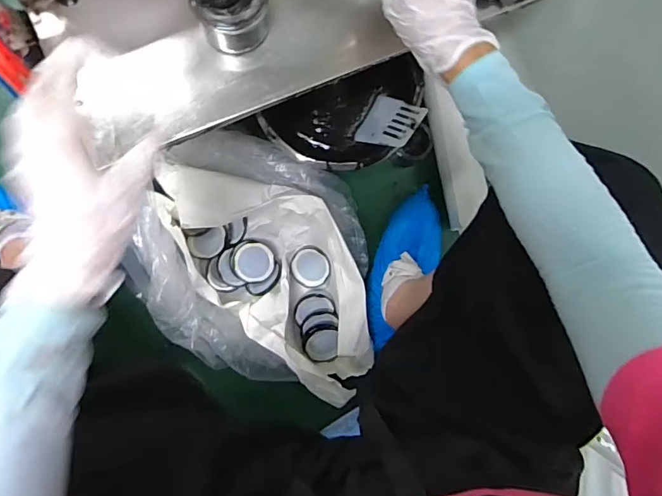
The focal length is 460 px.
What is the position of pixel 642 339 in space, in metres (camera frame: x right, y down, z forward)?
(0.194, 0.057, 0.289)

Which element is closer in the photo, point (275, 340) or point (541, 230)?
point (541, 230)

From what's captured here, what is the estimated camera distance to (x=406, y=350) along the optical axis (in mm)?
516

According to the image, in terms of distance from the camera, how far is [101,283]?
0.28 meters

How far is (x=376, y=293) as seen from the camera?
700 millimetres

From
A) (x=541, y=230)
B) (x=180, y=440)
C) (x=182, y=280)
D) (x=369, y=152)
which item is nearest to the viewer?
(x=541, y=230)

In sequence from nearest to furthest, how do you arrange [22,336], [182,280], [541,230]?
[22,336], [541,230], [182,280]

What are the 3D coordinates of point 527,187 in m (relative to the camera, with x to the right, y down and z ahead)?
(0.146, -0.046, 0.337)

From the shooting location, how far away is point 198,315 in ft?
2.12

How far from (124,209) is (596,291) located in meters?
0.32

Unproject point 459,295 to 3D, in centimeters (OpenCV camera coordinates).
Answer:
(13.1, 4.7, 47.0)

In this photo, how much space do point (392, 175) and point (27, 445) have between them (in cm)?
62.7

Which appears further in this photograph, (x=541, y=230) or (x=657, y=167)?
(x=657, y=167)

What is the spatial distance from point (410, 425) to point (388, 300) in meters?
0.22

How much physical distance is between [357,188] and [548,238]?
495 mm

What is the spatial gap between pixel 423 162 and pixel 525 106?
415mm

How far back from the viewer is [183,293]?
0.63 meters

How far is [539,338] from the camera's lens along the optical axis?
43.4cm

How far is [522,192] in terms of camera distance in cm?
34.1

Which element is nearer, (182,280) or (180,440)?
(180,440)

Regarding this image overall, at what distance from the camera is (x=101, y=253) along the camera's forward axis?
278mm

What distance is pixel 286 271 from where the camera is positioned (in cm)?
72.1

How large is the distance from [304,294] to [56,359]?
19.12 inches
